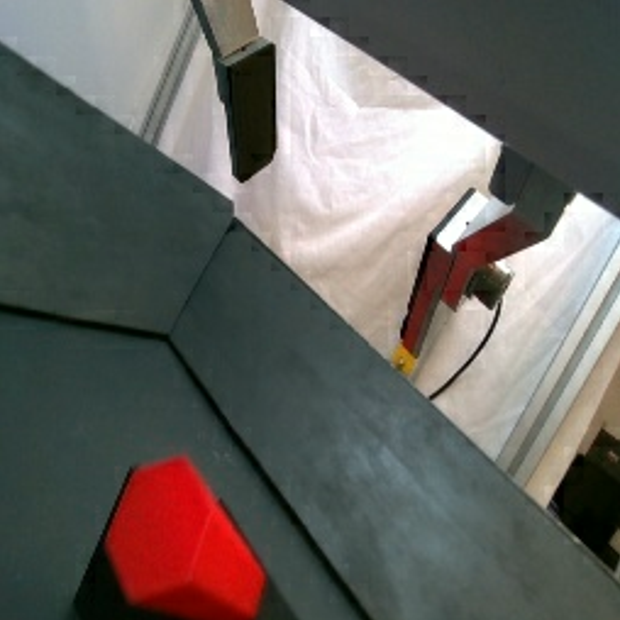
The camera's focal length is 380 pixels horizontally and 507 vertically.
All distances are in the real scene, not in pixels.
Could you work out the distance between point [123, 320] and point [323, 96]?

My estimate is 20 in.

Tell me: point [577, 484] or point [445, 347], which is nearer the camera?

That's point [445, 347].

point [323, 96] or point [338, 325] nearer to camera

It's point [338, 325].

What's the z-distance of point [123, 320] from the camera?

Point [123, 320] sits about 19 in away.

